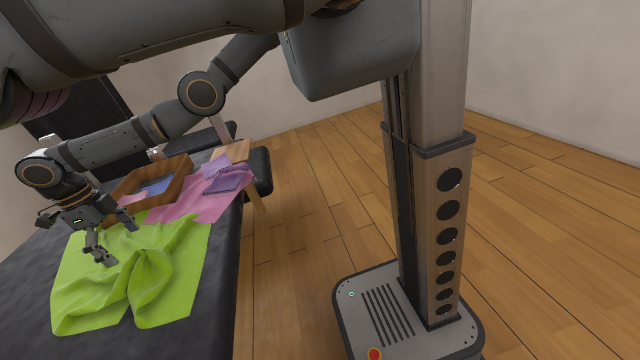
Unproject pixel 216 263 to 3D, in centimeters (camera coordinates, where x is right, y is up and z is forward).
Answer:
(-23.2, -18.7, 55.1)

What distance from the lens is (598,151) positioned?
5.421 ft

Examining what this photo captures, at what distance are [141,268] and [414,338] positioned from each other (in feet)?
2.745

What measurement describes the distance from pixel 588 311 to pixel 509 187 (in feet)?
2.649

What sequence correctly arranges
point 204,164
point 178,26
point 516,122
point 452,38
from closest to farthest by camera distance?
point 178,26 < point 452,38 < point 204,164 < point 516,122

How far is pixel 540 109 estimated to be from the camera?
6.330 ft

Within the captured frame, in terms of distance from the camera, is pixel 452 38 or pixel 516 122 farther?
pixel 516 122

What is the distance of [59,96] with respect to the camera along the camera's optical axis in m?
0.203

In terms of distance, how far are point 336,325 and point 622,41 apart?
2187 mm

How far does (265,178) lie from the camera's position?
1.482 meters

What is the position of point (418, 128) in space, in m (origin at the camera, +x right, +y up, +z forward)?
(0.188, 0.099, 0.470)

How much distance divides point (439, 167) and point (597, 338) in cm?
106.6

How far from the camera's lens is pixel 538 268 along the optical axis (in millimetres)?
1151

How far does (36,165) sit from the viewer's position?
0.443 m

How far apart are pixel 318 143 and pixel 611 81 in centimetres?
227.3

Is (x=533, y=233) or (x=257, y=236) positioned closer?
(x=533, y=233)

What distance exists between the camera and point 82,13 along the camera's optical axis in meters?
0.146

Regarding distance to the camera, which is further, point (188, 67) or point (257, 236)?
point (188, 67)

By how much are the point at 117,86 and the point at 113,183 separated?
2415mm

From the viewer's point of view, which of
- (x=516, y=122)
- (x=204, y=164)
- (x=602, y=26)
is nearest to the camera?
(x=204, y=164)

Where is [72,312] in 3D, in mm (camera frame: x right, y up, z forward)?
(-510, -273, 507)

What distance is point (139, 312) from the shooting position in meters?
0.477

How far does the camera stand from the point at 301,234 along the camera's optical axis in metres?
1.723
